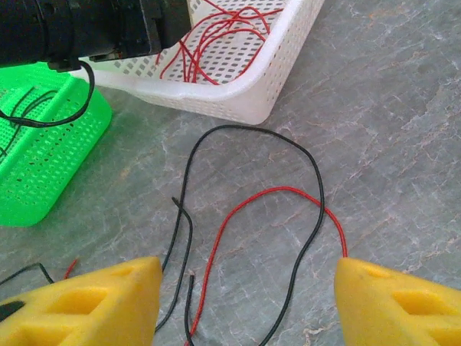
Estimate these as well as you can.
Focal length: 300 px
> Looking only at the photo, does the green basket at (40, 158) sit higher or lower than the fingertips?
higher
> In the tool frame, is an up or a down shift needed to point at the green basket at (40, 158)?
down
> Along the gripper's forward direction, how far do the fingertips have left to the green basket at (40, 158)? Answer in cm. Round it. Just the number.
24
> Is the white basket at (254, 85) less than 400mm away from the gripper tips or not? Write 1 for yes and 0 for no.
1
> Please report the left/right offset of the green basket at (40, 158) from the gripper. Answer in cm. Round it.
left: 24
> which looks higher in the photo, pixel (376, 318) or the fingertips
the fingertips
